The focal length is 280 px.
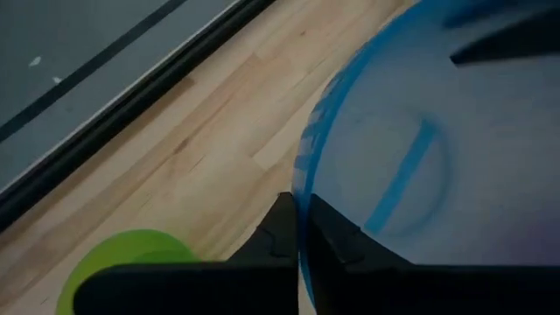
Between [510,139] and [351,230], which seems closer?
[351,230]

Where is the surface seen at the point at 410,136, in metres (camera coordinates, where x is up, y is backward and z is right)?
(0.012, -0.143, 0.065)

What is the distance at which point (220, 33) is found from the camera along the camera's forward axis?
14.27 inches

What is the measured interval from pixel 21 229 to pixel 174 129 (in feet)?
0.602

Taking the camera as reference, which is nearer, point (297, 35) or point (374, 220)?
point (374, 220)

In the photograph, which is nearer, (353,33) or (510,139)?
(510,139)

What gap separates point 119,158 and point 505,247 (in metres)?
0.346

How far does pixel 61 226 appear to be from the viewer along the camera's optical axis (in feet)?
0.949

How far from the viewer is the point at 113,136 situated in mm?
326

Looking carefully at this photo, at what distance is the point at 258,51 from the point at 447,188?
289 mm

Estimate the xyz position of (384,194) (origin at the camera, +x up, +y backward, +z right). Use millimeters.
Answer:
(-18, -145, 52)

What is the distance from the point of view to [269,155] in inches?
12.37

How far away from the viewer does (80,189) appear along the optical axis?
0.303 meters

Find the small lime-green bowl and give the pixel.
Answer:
(122, 262)

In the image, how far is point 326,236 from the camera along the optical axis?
0.238 ft

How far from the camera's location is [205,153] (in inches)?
12.44

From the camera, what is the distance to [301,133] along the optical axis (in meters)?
0.324

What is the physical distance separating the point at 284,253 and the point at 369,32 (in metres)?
0.381
